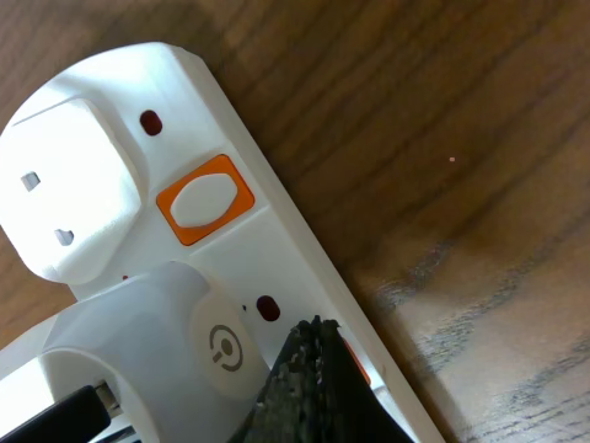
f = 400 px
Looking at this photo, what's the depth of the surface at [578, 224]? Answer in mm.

I'd say 106 millimetres.

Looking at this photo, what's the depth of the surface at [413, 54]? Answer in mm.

I'd say 110 millimetres.

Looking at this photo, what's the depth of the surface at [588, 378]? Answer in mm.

I'd say 112 millimetres.

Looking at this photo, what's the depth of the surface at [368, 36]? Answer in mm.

I'd say 113 millimetres.

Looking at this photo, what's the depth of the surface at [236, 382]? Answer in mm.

I'd say 86 millimetres.

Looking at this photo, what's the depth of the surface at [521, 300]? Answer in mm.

I'd say 113 millimetres.

